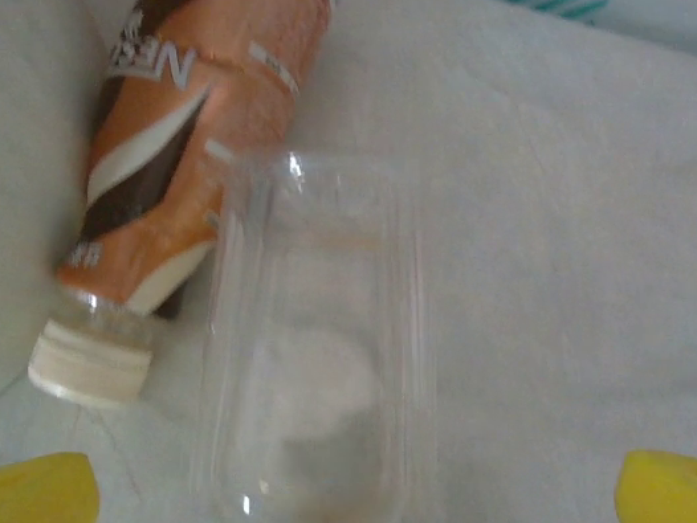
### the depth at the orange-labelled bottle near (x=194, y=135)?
The orange-labelled bottle near (x=194, y=135) sits about 5.8in away.

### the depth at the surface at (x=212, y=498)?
The surface at (x=212, y=498) sits about 6.3in away.

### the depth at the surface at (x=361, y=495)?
The surface at (x=361, y=495) sits about 6.3in away.

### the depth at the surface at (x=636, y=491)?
The surface at (x=636, y=491) sits about 3.3in away.

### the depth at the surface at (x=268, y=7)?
The surface at (x=268, y=7) sits about 6.1in away.

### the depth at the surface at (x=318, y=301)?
The surface at (x=318, y=301) sits about 7.1in away.

